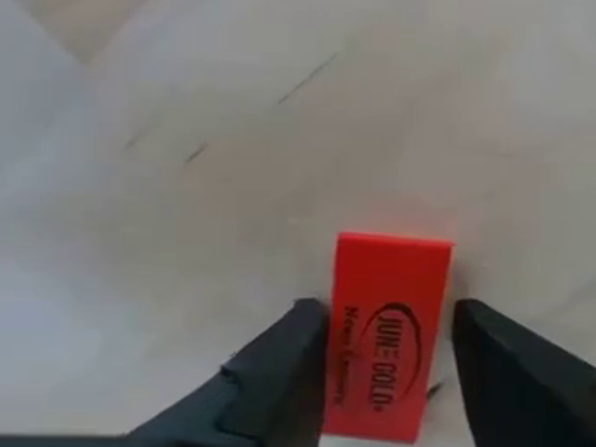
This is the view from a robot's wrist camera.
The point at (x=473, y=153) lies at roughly 3.6 inches from the camera.
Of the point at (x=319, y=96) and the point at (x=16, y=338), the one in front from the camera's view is the point at (x=319, y=96).
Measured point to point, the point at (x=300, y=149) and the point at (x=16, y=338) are 3.0 inches apart.
